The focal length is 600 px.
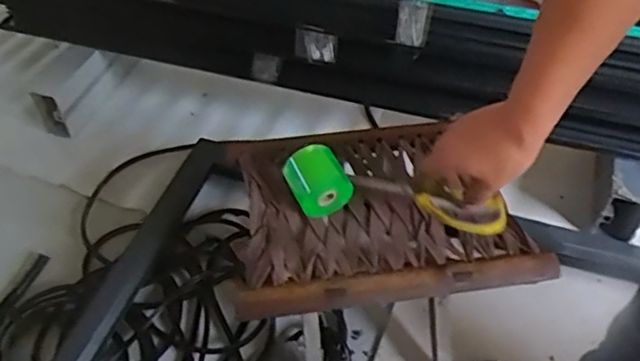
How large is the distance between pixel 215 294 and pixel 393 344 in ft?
0.874

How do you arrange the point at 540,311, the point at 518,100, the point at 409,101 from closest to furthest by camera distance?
the point at 518,100 → the point at 540,311 → the point at 409,101

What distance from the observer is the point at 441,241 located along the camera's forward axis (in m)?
0.625

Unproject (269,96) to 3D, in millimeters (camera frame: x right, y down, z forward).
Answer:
(-102, -170, 1214)

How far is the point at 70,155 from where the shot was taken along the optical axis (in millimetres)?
1081

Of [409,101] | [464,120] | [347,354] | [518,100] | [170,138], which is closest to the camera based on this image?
[518,100]

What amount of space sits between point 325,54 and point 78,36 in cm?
47.9

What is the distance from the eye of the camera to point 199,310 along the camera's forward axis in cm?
87.8

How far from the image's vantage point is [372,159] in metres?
0.700

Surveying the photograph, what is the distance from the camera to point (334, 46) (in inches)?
38.28

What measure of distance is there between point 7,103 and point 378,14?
2.551ft

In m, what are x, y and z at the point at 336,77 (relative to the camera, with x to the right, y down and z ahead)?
(0.027, -0.173, 1.013)

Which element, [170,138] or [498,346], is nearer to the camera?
[498,346]

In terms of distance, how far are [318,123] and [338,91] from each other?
16.0cm

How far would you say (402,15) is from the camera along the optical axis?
34.64 inches

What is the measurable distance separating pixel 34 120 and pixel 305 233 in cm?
73.3

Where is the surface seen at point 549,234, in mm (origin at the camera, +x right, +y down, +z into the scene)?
(330, 78, 868)

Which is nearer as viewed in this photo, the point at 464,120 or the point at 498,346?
the point at 464,120

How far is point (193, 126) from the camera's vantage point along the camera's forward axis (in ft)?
3.785

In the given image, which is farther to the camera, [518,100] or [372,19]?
[372,19]

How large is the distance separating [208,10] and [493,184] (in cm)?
62.7

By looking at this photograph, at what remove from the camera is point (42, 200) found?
0.997 m

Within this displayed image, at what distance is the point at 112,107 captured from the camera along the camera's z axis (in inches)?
47.07
